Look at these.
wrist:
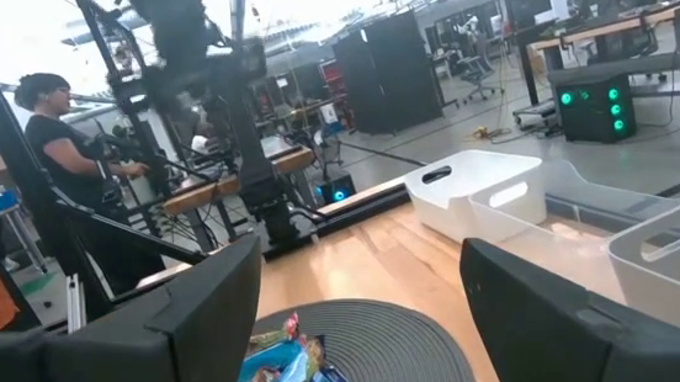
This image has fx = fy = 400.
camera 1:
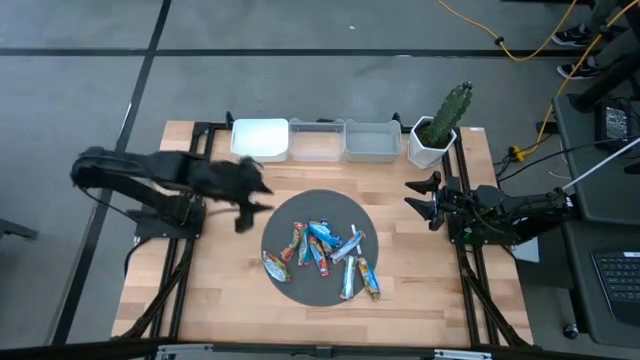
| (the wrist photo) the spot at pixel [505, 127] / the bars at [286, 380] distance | 4.35 meters. |
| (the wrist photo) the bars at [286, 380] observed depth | 0.35 meters. |
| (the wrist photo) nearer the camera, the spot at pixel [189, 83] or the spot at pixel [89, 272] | The spot at pixel [189, 83]. |
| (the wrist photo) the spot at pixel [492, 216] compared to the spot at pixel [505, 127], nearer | The spot at pixel [492, 216]. |
